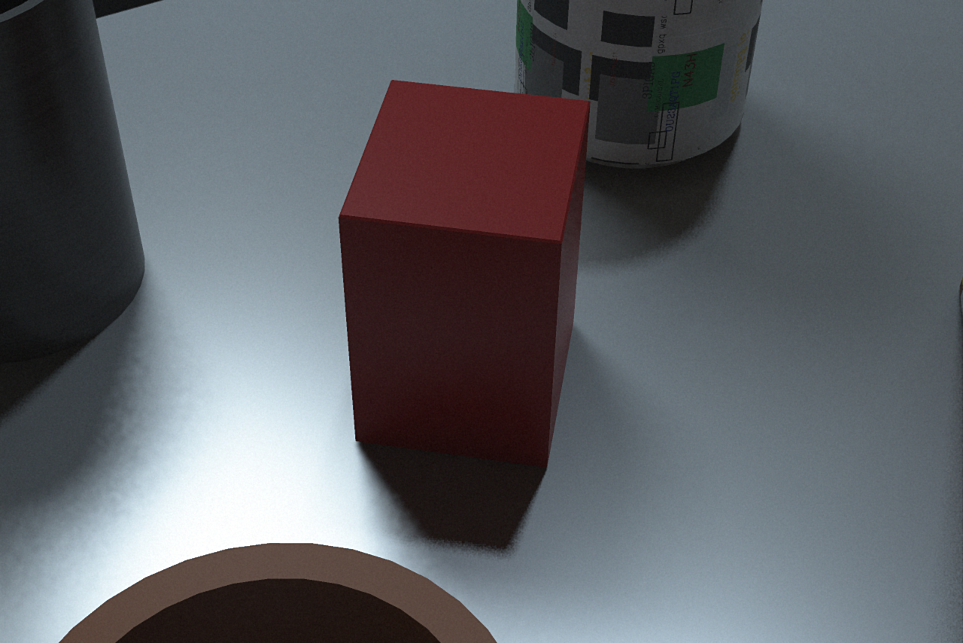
(1) does the spot at 105,200 sit further than 200 mm away from the lens
(yes/no)
Solution: Yes
(2) Which sits in front relative to the camera, the spot at 876,27 or the block at pixel 463,269?
Solution: block at pixel 463,269
(3) what is distance of the spot at 466,444 to the camera
Report lengths in millimeters. Number only.
Solution: 349
(4) Say the depth of the spot at 43,223. Report lengths in millimeters. Number only.
Solution: 350
(5) how far away is the spot at 581,132 from the camera in this shot
Report lengths in millimeters. Number only.
Solution: 327
(6) How far would I have to move to get from the spot at 581,132 to the block at pixel 463,269 in a straight line? Report lengths in millimeters. Number only.
Solution: 46
